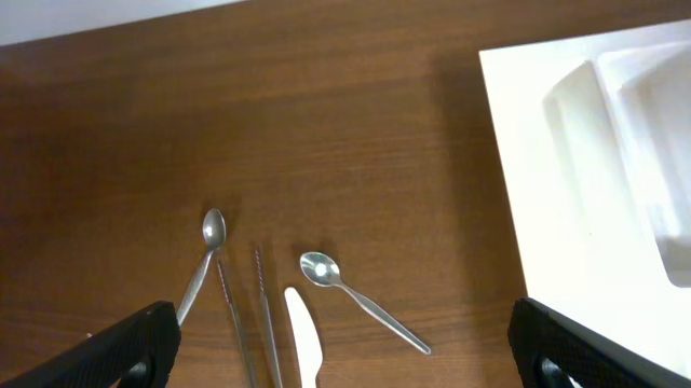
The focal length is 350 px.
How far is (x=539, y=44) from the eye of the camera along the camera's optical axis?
31.2 cm

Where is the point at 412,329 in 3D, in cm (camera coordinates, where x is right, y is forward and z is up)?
(5.8, 31.1, -11.9)

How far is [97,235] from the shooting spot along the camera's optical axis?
390mm

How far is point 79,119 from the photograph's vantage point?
0.440 m

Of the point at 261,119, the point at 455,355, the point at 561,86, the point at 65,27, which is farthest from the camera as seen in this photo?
the point at 65,27

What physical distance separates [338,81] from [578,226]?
27.9cm

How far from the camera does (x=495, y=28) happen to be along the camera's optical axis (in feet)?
1.242

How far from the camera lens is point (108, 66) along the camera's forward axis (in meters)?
0.457

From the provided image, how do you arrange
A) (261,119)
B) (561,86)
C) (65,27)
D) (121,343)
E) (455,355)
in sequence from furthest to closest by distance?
(65,27) → (261,119) → (561,86) → (455,355) → (121,343)

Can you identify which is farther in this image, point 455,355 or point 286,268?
point 286,268

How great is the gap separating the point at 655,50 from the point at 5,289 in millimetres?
693

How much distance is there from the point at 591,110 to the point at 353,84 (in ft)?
0.751

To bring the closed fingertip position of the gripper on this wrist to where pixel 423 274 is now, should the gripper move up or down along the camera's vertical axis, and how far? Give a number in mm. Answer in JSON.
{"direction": "down", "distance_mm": 39}

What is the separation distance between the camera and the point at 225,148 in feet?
1.290

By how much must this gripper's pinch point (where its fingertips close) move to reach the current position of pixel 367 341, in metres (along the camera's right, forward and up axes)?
(0.019, 0.219, -0.098)

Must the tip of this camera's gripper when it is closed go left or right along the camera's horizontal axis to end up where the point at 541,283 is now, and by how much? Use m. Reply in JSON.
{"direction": "right", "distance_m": 0.148}

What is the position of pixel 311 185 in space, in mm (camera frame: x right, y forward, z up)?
(-37, 364, 10)

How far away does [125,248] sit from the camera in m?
0.380

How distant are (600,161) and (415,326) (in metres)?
0.217

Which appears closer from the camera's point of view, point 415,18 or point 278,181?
point 278,181

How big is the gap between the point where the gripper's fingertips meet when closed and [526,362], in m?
0.047

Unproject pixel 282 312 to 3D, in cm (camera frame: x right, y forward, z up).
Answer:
(-6.2, 33.3, -11.1)

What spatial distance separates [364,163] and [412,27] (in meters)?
0.171

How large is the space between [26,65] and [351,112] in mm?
471

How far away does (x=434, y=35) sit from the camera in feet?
1.275

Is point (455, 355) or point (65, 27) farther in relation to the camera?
point (65, 27)

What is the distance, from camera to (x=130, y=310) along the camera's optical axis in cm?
35.9
